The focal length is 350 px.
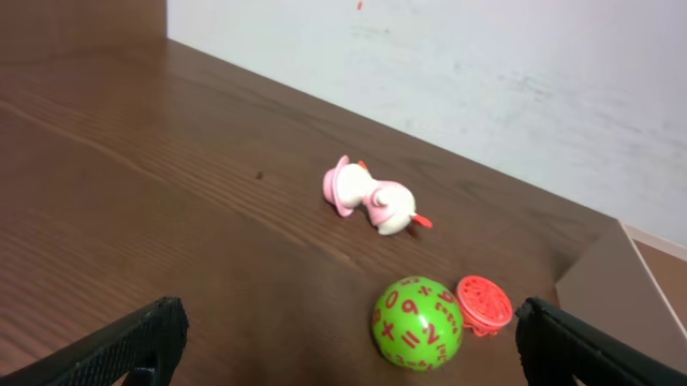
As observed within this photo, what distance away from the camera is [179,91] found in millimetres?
513

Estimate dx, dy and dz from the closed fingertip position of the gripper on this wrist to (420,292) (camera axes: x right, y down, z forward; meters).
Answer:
(0.053, 0.035, 0.148)

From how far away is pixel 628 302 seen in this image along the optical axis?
28.4cm

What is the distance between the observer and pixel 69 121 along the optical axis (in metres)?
0.39

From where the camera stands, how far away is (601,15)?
455mm

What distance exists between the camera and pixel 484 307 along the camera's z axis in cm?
30.6

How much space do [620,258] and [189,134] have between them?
1.565 feet

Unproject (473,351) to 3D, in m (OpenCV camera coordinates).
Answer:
(0.109, 0.134, 0.295)

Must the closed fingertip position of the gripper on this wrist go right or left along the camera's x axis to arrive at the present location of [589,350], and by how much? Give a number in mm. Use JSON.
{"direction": "right", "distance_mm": 48}

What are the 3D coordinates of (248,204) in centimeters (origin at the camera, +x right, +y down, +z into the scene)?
(-10.1, 1.1, 36.1)

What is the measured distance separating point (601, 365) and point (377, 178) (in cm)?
41.2

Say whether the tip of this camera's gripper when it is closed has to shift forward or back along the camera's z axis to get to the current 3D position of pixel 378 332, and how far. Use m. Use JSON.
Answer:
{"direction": "forward", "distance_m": 0.153}

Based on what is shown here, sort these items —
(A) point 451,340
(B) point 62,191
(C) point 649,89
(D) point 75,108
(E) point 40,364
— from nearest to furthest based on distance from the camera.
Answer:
(E) point 40,364 < (A) point 451,340 < (B) point 62,191 < (D) point 75,108 < (C) point 649,89

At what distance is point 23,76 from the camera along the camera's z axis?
43.1cm

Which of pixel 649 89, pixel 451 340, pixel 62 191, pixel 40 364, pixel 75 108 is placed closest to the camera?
pixel 40 364

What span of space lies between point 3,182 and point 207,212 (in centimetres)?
16.8

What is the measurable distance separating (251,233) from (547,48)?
47.7 cm

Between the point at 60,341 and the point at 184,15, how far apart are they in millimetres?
608

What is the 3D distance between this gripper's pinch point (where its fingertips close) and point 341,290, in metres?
0.22

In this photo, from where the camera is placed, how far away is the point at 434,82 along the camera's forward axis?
1.841 feet

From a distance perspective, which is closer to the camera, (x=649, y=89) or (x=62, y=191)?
(x=62, y=191)

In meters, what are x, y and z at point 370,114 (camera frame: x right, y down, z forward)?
(0.044, -0.141, 0.622)

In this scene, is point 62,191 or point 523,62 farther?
point 523,62

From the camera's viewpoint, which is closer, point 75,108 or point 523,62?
point 75,108

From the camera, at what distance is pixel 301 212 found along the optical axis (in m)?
0.37

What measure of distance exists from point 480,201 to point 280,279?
327 millimetres

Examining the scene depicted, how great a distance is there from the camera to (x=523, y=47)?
0.50m
